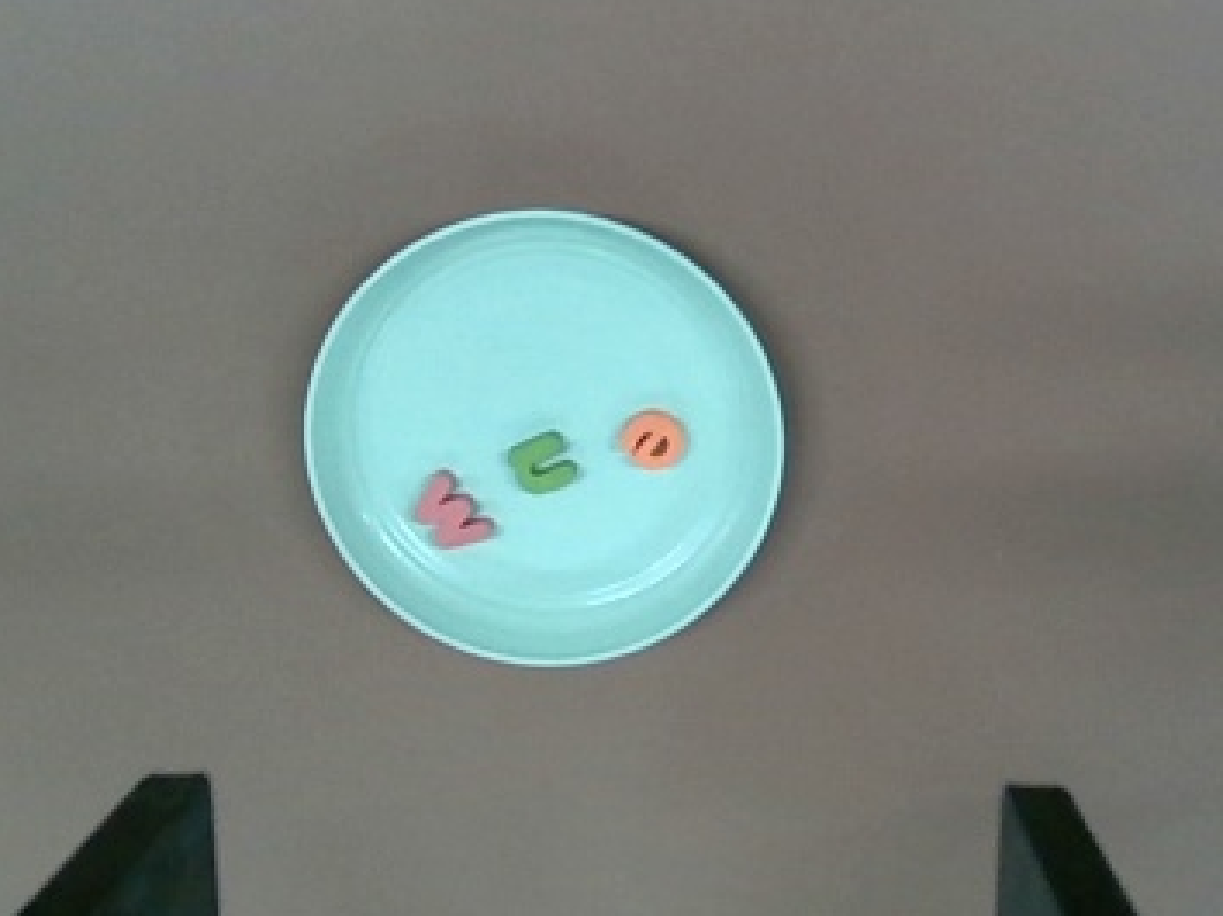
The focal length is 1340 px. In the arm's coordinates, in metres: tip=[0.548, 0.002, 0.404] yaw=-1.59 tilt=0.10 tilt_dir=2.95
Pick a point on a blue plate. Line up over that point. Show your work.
Blue plate: pixel (516, 330)
Going straight down, the gripper lands at: (685, 276)
Gap right in the picture ≈ -0.073 m
Gap up in the picture ≈ -0.025 m
Picture right, in the arm's axes = (cos(yaw), sin(yaw)) = (cos(-1.59), sin(-1.59)) = (-0.019, -1.000)
Picture up, in the arm's axes = (-sin(yaw), cos(yaw)) = (1.000, -0.019)
Move = gap right × picture right + gap up × picture up = -0.073 × (-0.019, -1.000) + (-0.025) × (1.000, -0.019) = (-0.024, 0.073) m
Target = tip + move = (0.548, 0.002) + (-0.024, 0.073) = (0.524, 0.075) m
Length of the move = √((-0.024)² + 0.073²) = 0.077 m
Lined up before the move (within 0.02 m)? 0.077 ≥ 0.02, so no
